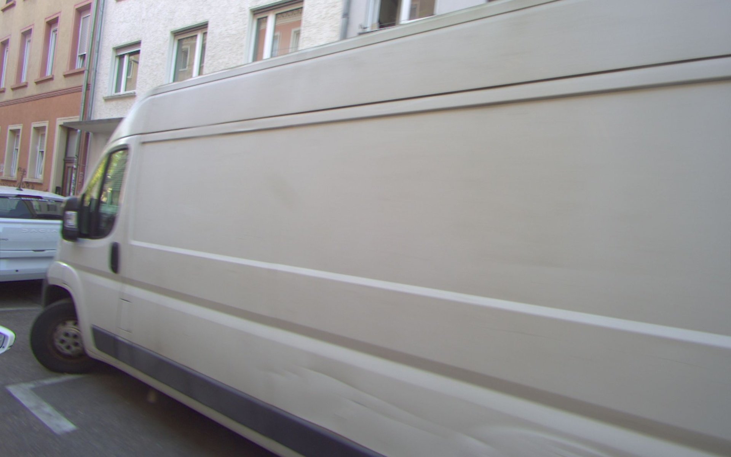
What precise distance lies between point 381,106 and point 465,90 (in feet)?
1.67

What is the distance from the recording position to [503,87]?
112cm

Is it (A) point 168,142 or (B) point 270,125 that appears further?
(A) point 168,142

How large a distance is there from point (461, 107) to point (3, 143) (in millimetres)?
19544

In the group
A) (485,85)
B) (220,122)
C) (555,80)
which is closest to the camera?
(555,80)

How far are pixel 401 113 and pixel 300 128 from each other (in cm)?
66

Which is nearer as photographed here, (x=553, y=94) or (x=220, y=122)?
(x=553, y=94)

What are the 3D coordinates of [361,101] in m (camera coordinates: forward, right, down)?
(1.55, -0.03, -0.54)

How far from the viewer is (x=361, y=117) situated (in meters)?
1.54

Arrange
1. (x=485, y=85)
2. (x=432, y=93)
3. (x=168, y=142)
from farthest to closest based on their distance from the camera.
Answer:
(x=168, y=142) → (x=432, y=93) → (x=485, y=85)

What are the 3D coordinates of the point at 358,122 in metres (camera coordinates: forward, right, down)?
(1.53, -0.04, -0.45)

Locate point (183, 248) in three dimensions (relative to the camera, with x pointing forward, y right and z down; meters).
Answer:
(2.30, -1.12, 0.06)

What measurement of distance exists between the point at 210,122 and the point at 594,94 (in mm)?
1989

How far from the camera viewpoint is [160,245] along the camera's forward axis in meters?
2.42

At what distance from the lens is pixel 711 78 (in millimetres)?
1054

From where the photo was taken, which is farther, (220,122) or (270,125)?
(220,122)

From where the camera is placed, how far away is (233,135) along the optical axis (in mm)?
2139

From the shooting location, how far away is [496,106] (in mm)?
1129

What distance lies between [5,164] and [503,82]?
63.4ft

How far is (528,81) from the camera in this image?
108 centimetres

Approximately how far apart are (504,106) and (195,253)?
1.85 metres

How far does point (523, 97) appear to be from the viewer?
112 cm

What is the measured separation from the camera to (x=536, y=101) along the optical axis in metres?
1.30
